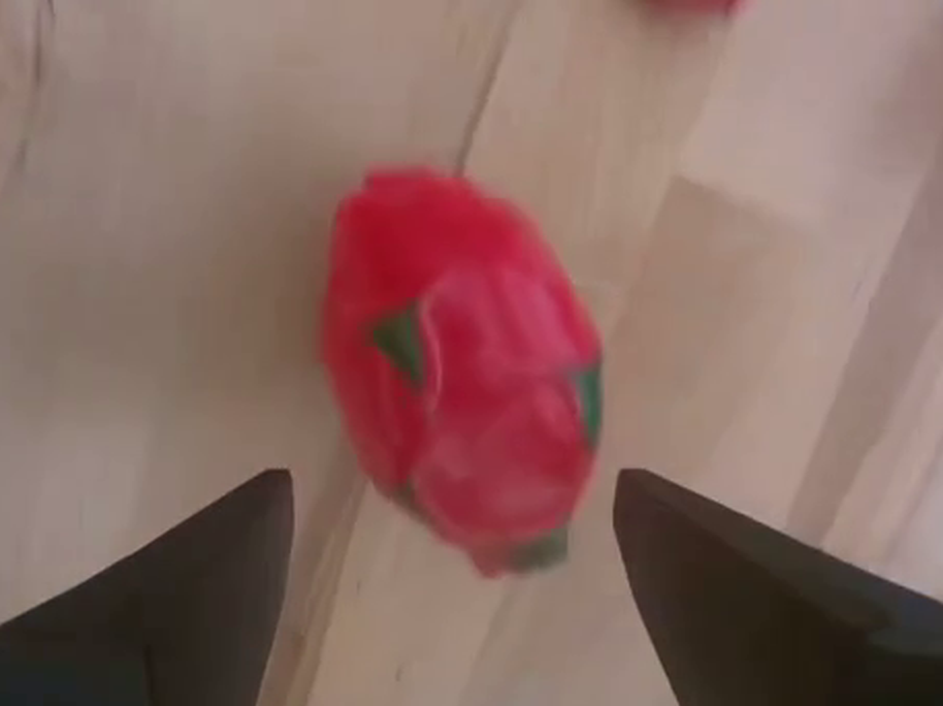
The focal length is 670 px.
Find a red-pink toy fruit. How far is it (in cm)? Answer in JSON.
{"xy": [465, 370], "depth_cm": 9.9}
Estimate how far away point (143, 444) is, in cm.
14.1
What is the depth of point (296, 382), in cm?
14.4
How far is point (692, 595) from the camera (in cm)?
8.4
